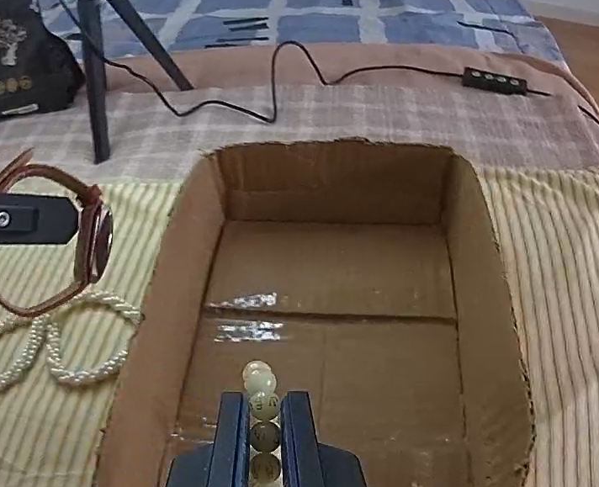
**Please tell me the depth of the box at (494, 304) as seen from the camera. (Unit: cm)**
I'd say 24.5 centimeters.

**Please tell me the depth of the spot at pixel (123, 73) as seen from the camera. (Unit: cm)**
I'd say 56.5 centimeters.

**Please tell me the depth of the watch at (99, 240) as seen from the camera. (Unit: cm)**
I'd say 19.1 centimeters.

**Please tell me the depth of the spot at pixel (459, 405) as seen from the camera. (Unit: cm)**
I'd say 25.6 centimeters.

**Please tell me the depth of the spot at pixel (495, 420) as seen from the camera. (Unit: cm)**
I'd say 21.9 centimeters.

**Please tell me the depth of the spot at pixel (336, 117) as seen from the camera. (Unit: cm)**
I'd say 46.3 centimeters.

